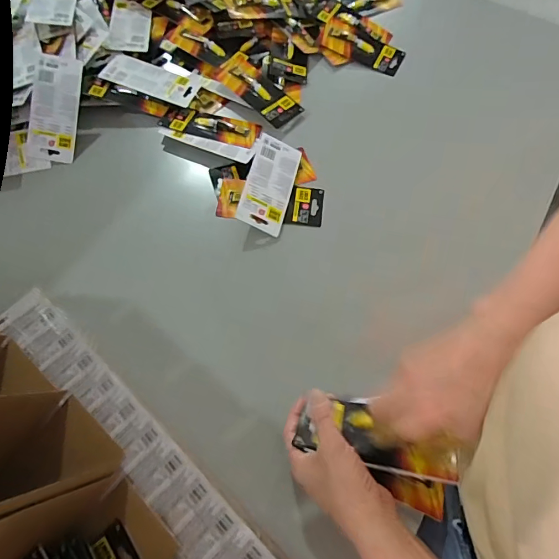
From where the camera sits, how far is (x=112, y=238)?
637 millimetres

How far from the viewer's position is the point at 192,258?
2.089 feet

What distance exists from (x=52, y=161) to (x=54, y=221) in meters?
0.091

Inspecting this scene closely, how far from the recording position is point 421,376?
0.338 meters

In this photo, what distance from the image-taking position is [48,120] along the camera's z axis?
62.0 cm

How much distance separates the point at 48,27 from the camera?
66.7cm

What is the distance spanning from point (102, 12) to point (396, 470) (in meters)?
0.850

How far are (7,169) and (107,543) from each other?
536 mm

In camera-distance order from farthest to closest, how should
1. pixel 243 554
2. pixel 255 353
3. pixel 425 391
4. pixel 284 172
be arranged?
pixel 284 172, pixel 255 353, pixel 243 554, pixel 425 391

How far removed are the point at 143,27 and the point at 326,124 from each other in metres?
0.370

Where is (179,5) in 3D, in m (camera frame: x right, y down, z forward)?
(-0.179, -0.488, 0.724)

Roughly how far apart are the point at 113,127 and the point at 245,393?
477 mm

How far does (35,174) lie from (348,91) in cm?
52.8

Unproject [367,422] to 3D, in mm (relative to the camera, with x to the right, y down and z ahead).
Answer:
(90, 147, 418)

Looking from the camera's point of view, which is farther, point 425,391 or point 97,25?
point 97,25

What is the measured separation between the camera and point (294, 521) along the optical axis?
0.451m

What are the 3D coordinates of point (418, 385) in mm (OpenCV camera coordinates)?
(115, 88, 337)

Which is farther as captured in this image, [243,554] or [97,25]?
[97,25]

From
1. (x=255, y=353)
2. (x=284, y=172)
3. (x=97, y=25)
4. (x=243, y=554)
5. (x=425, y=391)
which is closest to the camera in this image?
(x=425, y=391)

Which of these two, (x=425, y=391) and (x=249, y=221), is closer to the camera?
(x=425, y=391)

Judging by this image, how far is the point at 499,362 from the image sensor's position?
0.320 metres

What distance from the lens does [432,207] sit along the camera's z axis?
671 mm

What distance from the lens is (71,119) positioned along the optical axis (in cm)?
62.5
